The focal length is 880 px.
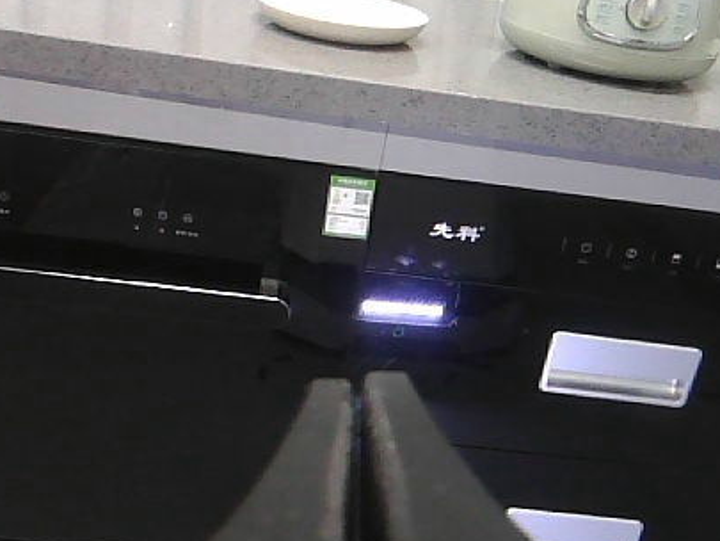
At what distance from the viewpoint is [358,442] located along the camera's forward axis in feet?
0.236

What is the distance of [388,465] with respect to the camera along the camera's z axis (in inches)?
2.80

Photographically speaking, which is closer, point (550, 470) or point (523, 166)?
point (523, 166)

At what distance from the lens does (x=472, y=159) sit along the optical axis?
33.60 inches

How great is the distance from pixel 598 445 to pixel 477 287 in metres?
0.255

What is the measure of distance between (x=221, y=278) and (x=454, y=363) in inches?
10.41

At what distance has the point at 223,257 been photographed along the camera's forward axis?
900 mm

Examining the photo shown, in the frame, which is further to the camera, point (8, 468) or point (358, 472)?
point (8, 468)

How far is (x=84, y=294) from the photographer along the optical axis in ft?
2.963

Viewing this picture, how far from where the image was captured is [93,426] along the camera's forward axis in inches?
37.28

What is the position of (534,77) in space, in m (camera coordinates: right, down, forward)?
(0.189, -0.210, 0.951)

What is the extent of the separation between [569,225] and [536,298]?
0.087 meters

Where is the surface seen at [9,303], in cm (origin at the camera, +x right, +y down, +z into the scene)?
(-34.9, 3.2, 88.7)

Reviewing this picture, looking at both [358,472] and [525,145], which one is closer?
[358,472]

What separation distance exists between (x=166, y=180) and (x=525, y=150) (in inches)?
13.81

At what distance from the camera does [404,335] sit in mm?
936

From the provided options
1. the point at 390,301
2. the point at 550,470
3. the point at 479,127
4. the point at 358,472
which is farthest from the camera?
the point at 550,470

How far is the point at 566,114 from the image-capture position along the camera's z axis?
82.4 cm

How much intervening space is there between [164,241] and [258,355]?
0.159 meters

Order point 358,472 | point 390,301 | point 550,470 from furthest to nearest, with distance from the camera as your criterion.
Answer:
point 550,470 → point 390,301 → point 358,472

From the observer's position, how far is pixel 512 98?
83.4cm

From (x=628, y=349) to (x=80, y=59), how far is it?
0.627m

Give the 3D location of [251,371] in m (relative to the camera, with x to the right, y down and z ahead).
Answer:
(-0.116, 0.108, 0.956)
